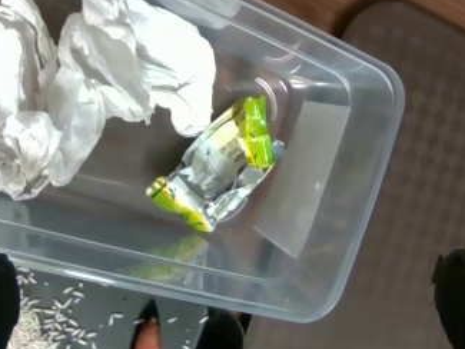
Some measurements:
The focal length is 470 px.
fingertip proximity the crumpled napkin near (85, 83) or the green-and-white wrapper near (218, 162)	the crumpled napkin
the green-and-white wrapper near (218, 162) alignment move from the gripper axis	left 0.003 m; down 0.086 m
